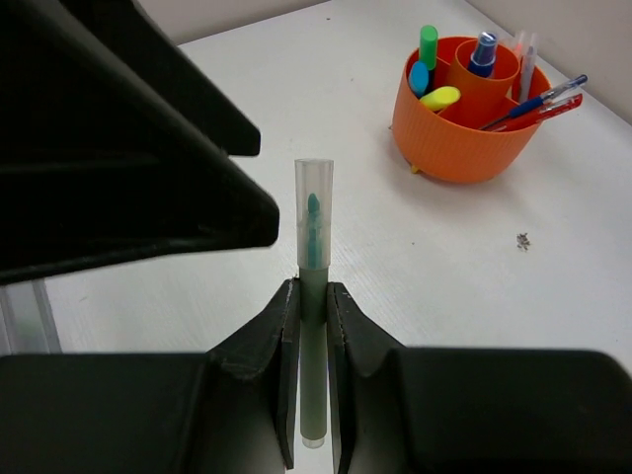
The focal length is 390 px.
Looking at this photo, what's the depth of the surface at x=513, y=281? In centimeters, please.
About 38.0 centimeters from the camera.
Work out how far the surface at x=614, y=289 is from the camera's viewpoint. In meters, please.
I'd say 0.379 meters.
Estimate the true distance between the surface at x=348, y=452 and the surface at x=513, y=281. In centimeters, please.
It's about 36.5 centimeters.
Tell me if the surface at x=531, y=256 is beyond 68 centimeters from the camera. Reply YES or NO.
NO
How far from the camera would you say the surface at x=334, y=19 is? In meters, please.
Roughly 0.598 meters.
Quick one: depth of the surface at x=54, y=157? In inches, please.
The depth is 3.1 inches.
